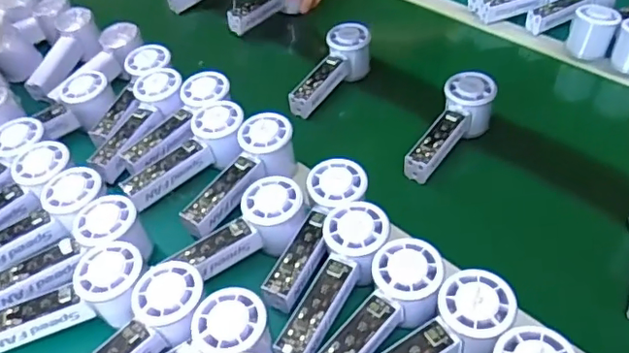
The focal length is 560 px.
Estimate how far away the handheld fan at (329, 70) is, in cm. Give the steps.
Edge pixels: (365, 25), (305, 119)
Real size: about 14.5 cm
Size in pixels = sqrt((365 - 305)^2 + (119 - 25)^2) = 112 px
Distance from the camera = focal length * real size / size in pixels = 560 * 14.5 / 112 = 72.5 cm
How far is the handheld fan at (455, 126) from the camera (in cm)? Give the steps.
Edge pixels: (483, 72), (420, 184)
Real size: about 14.5 cm
Size in pixels = sqrt((483 - 420)^2 + (184 - 72)^2) = 129 px
Distance from the camera = focal length * real size / size in pixels = 560 * 14.5 / 129 = 62.9 cm
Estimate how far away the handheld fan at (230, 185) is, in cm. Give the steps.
Edge pixels: (178, 214), (292, 137)
Real size: about 14.4 cm
Size in pixels = sqrt((292 - 178)^2 + (214 - 137)^2) = 138 px
Distance from the camera = focal length * real size / size in pixels = 560 * 14.4 / 138 = 58.4 cm
